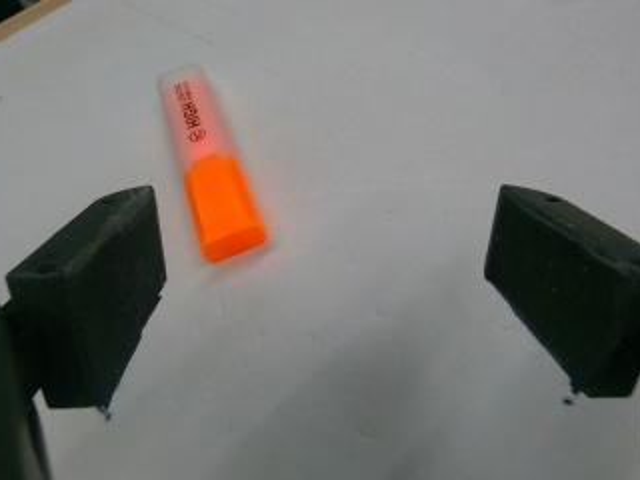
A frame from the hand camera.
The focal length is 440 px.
### does the spot at pixel <383, 239> sit further than 10 centimetres away from the lens
(yes/no)
Yes

### does the spot at pixel <247, 59> sit further than 56 centimetres away from the lens
(yes/no)
No

### does the spot at pixel <349, 375> sit further than 20 centimetres away from the lens
(yes/no)
No

### does the spot at pixel <521, 89> sit further than 9 centimetres away from the lens
(yes/no)
Yes

### does the spot at pixel <567, 441> sit further than 20 centimetres away from the lens
(yes/no)
No

### does the spot at pixel <535, 81> sit further than 9.5 centimetres away from the lens
(yes/no)
Yes

